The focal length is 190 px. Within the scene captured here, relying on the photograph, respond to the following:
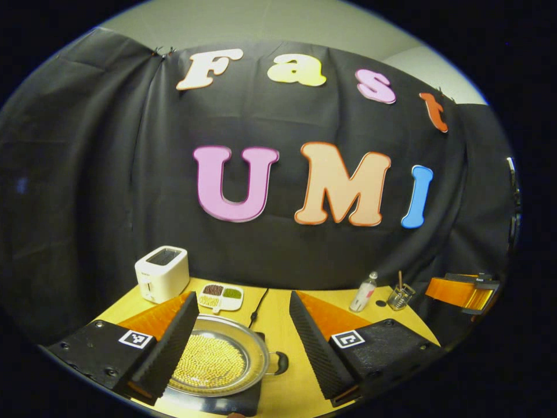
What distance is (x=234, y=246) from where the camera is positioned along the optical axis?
0.660m

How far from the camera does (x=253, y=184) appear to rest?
2.005ft

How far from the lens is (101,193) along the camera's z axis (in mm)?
455

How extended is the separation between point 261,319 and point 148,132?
921 mm

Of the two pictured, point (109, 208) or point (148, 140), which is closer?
point (109, 208)

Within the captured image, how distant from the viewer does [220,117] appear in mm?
576

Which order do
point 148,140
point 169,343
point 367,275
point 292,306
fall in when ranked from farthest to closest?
1. point 367,275
2. point 148,140
3. point 292,306
4. point 169,343

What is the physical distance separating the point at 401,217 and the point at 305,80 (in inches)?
27.58

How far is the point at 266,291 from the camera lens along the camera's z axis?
2.209 ft

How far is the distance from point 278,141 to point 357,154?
27.7 centimetres

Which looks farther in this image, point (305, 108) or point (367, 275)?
point (367, 275)

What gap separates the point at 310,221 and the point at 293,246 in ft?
0.395

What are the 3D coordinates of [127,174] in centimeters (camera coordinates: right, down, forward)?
(-61.0, -17.1, 56.5)

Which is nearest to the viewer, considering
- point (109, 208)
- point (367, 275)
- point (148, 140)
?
point (109, 208)

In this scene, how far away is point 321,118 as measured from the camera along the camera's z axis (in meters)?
0.569

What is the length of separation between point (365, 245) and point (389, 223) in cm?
14.0

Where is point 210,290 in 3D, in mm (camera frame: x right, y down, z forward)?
(-241, 349, 597)

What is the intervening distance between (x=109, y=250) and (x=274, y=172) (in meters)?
0.745

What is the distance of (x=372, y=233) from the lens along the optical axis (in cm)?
64.9

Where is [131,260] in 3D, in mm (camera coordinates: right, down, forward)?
(-638, 262, 598)

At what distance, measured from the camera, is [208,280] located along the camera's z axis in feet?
2.243

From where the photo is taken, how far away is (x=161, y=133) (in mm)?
578

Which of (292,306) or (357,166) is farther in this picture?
(357,166)
